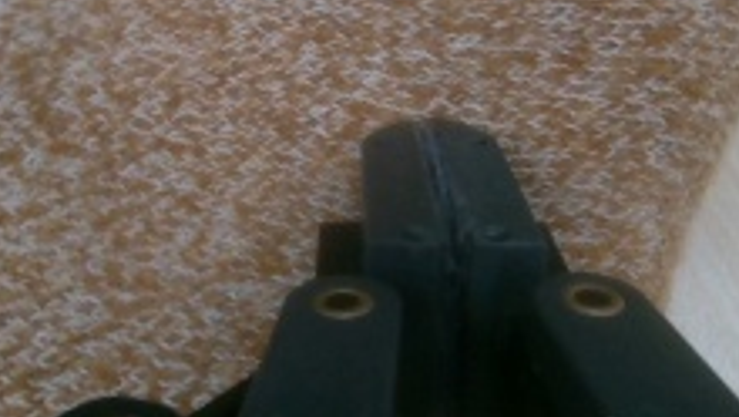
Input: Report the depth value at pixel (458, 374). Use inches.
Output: 3.1 in.
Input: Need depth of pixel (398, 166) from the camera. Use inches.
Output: 3.6 in.
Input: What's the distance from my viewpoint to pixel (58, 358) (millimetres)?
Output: 98 mm.
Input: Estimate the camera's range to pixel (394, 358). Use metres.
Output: 0.063 m.
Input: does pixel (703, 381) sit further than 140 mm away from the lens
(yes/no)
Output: No.
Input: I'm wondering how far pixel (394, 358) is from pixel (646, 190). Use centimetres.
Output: 6.0 cm.
